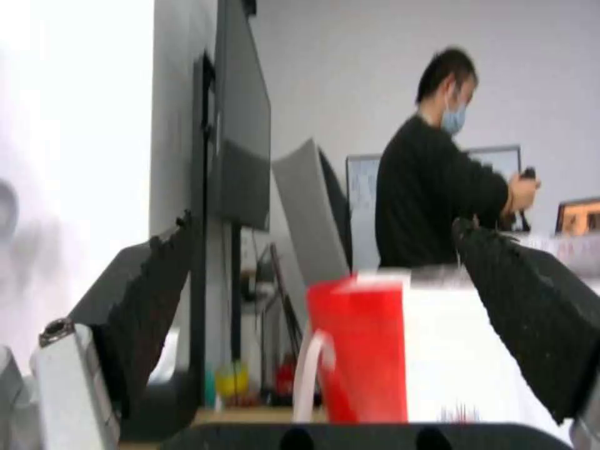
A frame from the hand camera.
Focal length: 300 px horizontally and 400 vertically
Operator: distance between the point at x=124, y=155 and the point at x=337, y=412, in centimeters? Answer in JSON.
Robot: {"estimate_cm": 81.9}
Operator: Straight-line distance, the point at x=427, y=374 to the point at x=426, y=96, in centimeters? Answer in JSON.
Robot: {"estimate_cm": 115.1}
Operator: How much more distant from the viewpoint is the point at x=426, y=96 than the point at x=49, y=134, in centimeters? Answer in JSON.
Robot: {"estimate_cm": 35.4}
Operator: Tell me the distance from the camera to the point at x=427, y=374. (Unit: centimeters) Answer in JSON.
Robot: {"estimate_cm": 25.1}
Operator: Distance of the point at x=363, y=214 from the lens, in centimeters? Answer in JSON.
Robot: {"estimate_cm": 260.0}
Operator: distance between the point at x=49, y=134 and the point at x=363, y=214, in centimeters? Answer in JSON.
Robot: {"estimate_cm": 214.3}
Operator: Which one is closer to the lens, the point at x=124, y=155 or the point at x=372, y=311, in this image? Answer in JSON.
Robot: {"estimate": "point at x=372, y=311"}
